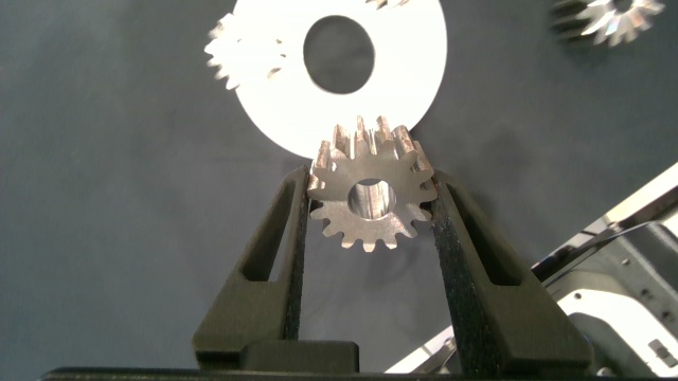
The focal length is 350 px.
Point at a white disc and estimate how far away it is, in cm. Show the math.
Position in the image: (295, 110)
Edge pixels: (243, 78), (441, 78)
Size in pixels = 441 − 243 = 198 px
True size ≈ 13.0 cm
Distance from the camera = focal length × true size ÷ size in pixels = 350 × 13.0 ÷ 198 = 23.0 cm
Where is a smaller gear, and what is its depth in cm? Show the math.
Position in the image: (248, 53)
Edge pixels: (211, 41), (273, 74)
Size in pixels = √((273 − 211)² + (74 − 41)²) = 70 px
True size ≈ 3.7 cm
Distance from the camera = focal length × true size ÷ size in pixels = 350 × 3.7 ÷ 70 = 18.5 cm
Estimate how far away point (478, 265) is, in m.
0.08
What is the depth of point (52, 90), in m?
0.23
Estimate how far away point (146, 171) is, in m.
0.25
